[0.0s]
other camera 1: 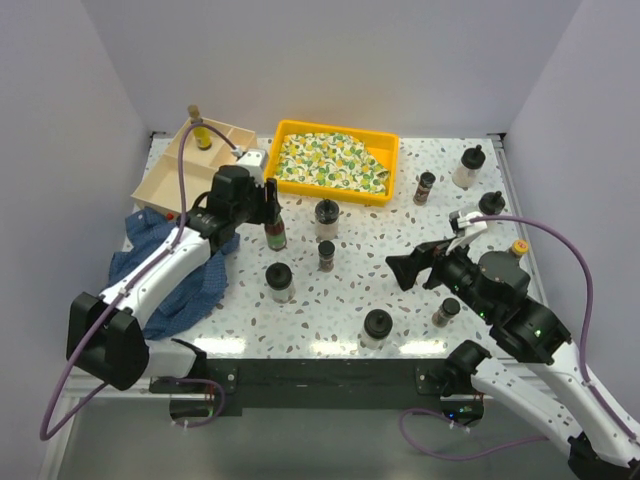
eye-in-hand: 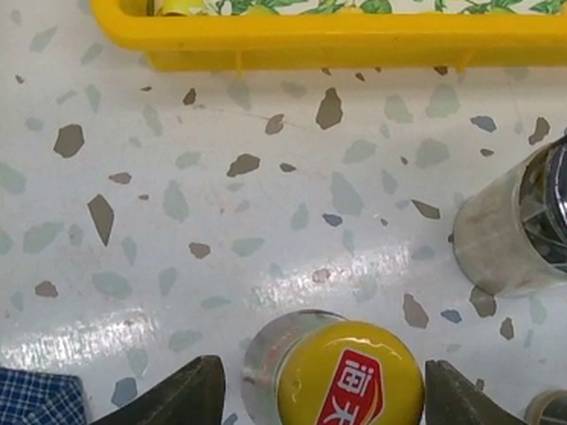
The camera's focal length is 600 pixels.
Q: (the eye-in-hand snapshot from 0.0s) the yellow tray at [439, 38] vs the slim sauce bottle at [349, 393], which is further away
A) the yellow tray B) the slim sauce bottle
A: A) the yellow tray
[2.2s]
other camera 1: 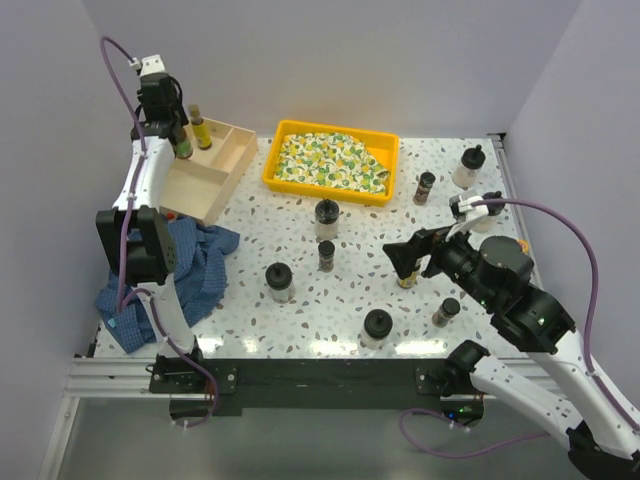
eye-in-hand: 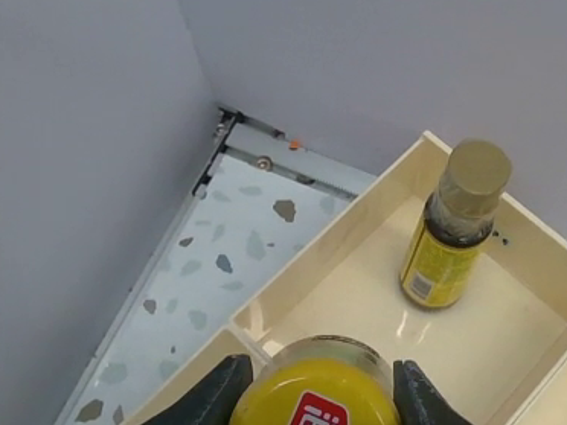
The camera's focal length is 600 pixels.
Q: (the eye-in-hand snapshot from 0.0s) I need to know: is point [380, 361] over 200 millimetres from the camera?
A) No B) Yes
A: A) No
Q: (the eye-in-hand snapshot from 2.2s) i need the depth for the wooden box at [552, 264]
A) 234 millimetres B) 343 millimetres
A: B) 343 millimetres
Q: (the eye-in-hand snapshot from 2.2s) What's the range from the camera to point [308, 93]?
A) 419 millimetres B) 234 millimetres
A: A) 419 millimetres
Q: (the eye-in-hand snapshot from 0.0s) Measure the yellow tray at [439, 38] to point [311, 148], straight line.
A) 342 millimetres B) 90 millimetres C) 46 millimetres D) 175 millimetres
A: B) 90 millimetres
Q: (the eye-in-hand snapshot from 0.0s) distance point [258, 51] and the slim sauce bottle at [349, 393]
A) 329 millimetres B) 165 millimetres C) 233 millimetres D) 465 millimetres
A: C) 233 millimetres
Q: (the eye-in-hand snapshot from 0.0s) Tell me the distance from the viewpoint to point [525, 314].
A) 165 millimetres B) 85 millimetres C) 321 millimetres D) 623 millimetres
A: C) 321 millimetres
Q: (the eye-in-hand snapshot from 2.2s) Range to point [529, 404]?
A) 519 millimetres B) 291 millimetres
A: B) 291 millimetres
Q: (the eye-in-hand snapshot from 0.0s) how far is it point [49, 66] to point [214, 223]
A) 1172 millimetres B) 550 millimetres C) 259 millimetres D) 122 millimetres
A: D) 122 millimetres
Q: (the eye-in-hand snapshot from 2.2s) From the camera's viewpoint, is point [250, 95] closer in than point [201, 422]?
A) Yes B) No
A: B) No
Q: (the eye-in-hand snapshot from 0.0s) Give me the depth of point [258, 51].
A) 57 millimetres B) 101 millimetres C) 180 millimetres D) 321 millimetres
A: D) 321 millimetres
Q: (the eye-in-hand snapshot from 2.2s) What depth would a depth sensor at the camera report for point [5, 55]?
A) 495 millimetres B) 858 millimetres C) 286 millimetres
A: C) 286 millimetres
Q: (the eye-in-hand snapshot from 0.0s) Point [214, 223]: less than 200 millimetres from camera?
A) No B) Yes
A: A) No
